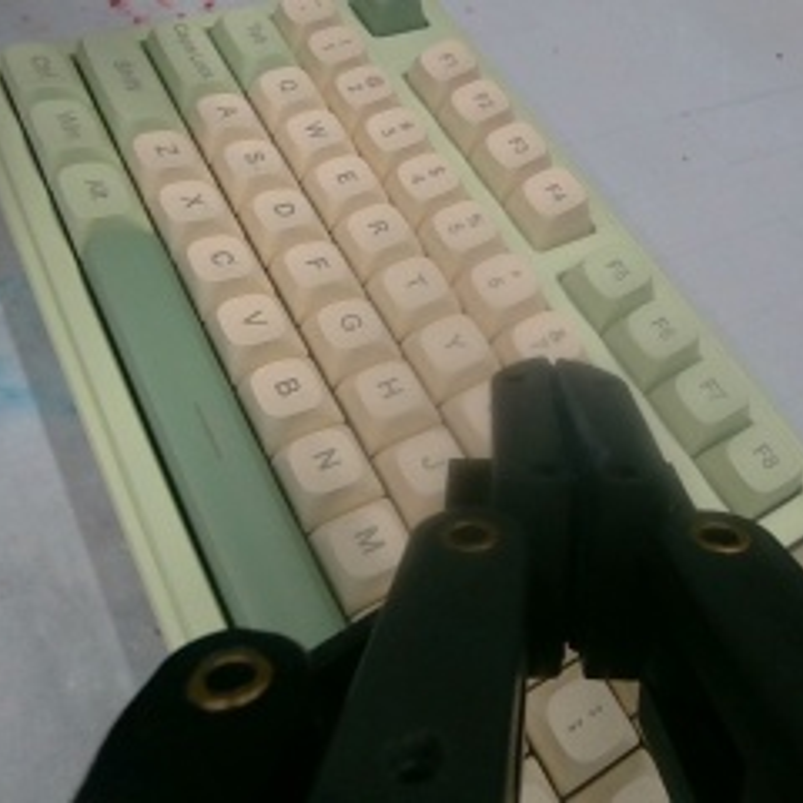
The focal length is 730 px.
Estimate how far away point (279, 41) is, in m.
0.21
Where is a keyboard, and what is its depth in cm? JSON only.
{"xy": [316, 229], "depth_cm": 17.8}
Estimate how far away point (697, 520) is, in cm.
7.6
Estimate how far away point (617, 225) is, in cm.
19.8
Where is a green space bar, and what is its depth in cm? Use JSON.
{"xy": [265, 577], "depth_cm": 13.3}
